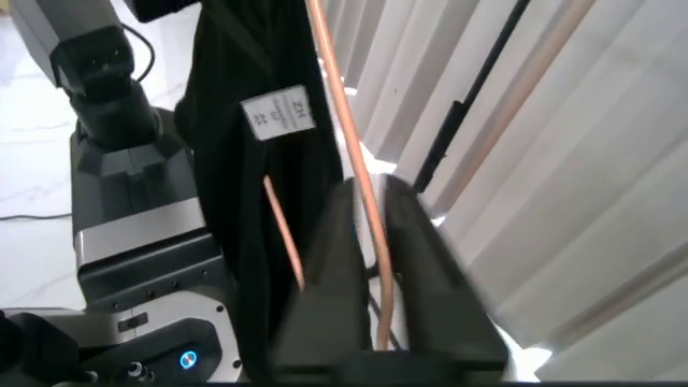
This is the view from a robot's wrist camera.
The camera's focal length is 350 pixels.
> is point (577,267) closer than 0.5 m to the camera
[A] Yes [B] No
B
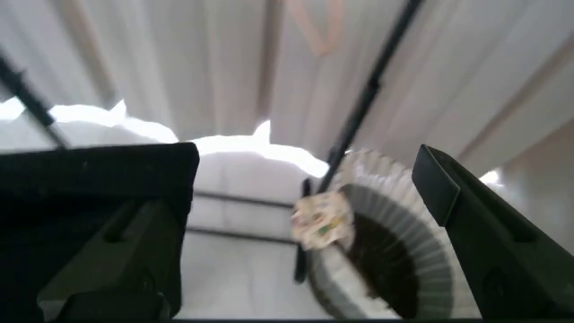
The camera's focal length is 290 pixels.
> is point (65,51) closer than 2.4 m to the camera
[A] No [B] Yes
B
